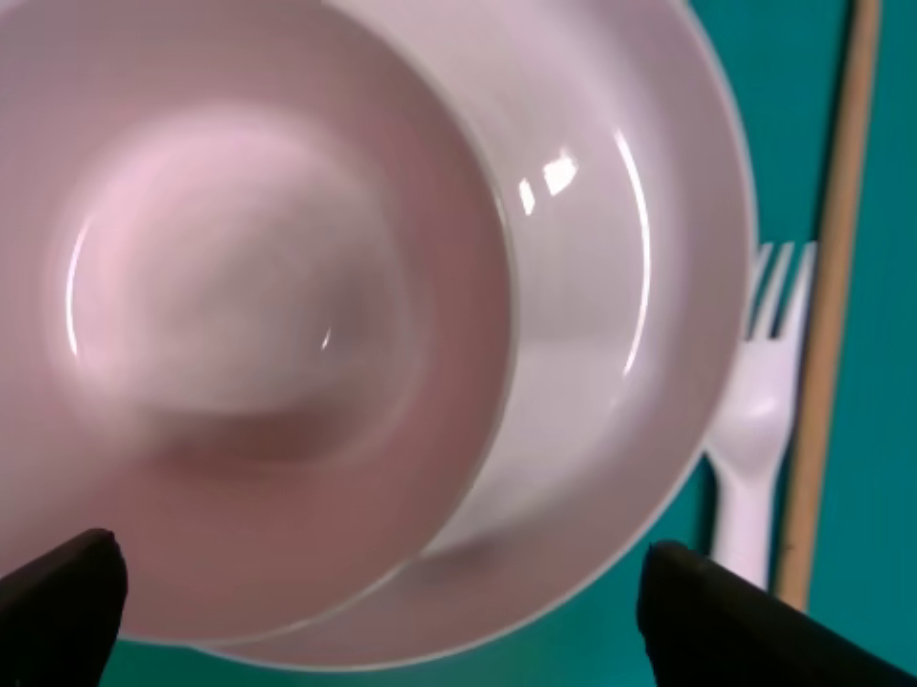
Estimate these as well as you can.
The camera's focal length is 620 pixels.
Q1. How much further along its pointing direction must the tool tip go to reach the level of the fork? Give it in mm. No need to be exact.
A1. About 55 mm

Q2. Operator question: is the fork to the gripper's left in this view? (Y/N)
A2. N

